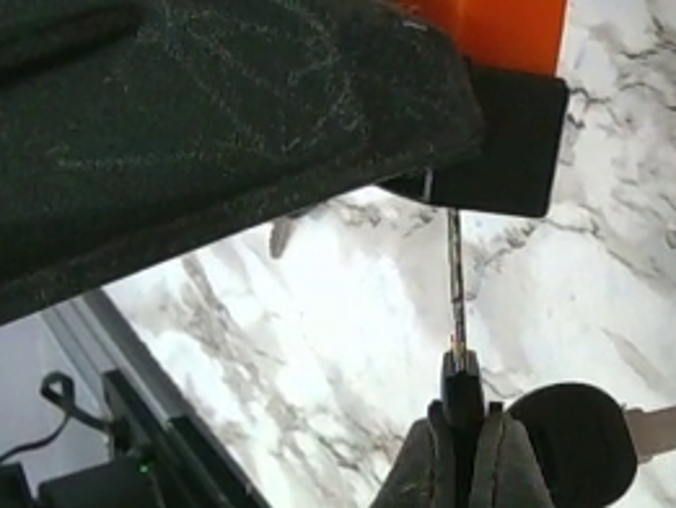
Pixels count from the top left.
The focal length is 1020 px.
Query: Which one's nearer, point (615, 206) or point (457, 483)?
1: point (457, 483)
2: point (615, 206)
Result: 1
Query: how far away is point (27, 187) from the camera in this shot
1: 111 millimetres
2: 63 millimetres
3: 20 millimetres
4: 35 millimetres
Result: 1
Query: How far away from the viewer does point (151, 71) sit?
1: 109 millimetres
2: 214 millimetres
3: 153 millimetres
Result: 1
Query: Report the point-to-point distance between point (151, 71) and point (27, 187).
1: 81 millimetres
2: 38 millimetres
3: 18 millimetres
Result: 3
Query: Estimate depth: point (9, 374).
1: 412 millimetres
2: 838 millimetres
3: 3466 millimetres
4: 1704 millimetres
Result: 2
